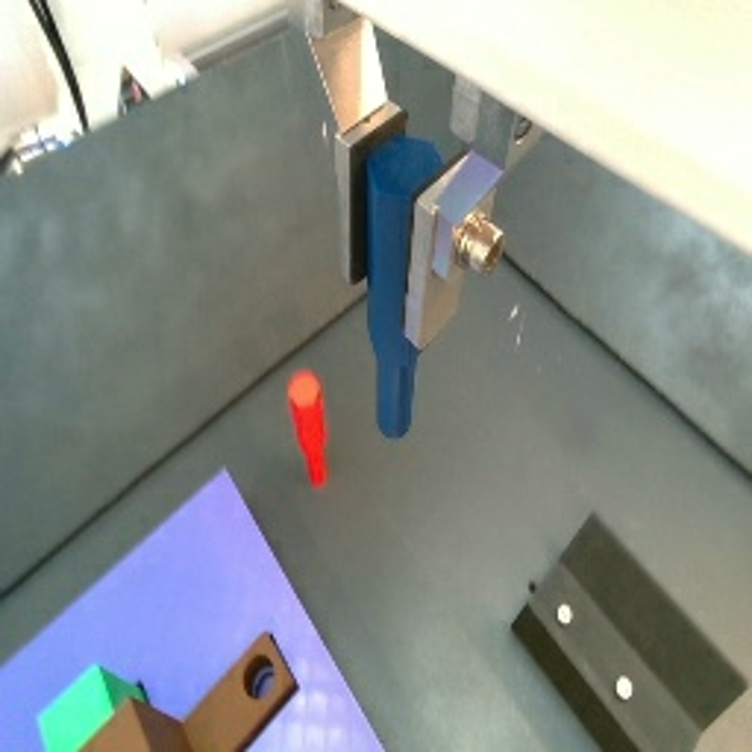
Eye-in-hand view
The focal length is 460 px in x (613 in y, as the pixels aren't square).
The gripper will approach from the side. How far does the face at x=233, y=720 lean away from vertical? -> 89°.
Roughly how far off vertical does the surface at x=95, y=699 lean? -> 88°.
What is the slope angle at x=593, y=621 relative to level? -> 2°.
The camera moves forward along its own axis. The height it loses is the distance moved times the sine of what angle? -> 53°.
